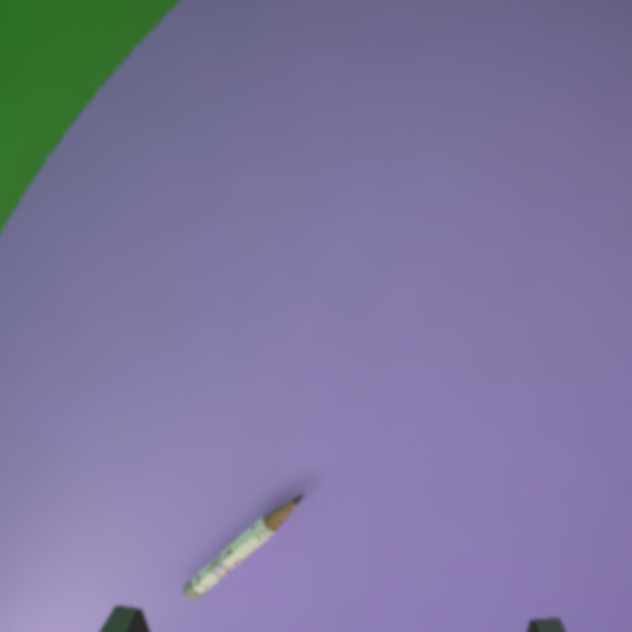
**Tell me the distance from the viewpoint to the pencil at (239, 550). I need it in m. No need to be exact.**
That's 0.22 m.

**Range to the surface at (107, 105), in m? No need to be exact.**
The camera is 0.18 m from the surface at (107, 105).

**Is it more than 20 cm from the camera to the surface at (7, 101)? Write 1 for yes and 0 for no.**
1

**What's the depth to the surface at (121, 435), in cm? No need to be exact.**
Looks like 22 cm.

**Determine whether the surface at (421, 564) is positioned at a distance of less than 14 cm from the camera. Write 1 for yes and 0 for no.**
0

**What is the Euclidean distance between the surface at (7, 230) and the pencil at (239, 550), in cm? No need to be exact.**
Roughly 18 cm.

